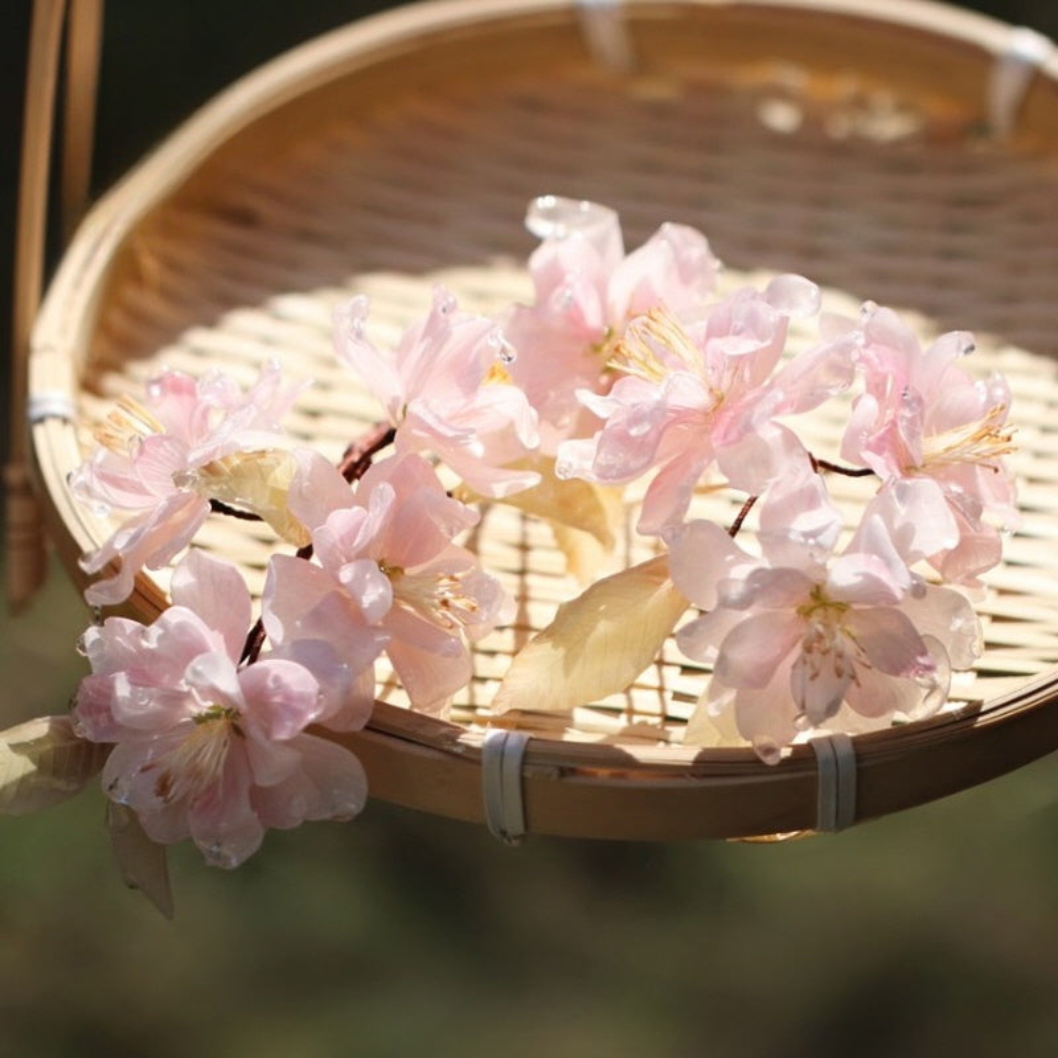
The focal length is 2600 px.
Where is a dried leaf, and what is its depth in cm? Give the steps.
Pixel: (595, 642)
Edge pixels: (497, 710), (672, 583)
Size in pixels = √((672 − 497)² + (710 − 583)²) = 216 px
Real size ≈ 3.4 cm
Depth = focal length × real size / size in pixels = 2600 × 3.4 / 216 = 40.9 cm
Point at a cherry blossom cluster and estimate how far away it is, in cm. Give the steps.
Pixel: (536, 442)
Edge pixels: (86, 634), (1005, 422)
Size in pixels = √((1005 − 86)² + (634 − 422)²) = 943 px
Real size ≈ 14.5 cm
Depth = focal length × real size / size in pixels = 2600 × 14.5 / 943 = 40.0 cm
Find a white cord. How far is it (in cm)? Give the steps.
Pixel: (504, 784)
Edge pixels: (501, 730), (505, 843)
Size in pixels = √((505 − 501)² + (843 − 730)²) = 113 px
Real size ≈ 1.7 cm
Depth = focal length × real size / size in pixels = 2600 × 1.7 / 113 = 39.1 cm
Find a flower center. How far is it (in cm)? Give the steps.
Pixel: (971, 442)
Edge pixels: (922, 456), (1012, 430)
Size in pixels = √((1012 − 922)² + (456 − 430)²) = 94 px
Real size ≈ 1.5 cm
Depth = focal length × real size / size in pixels = 2600 × 1.5 / 94 = 41.5 cm
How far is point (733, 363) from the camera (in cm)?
39.9
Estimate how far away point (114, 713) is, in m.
0.387
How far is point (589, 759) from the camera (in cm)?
40.0
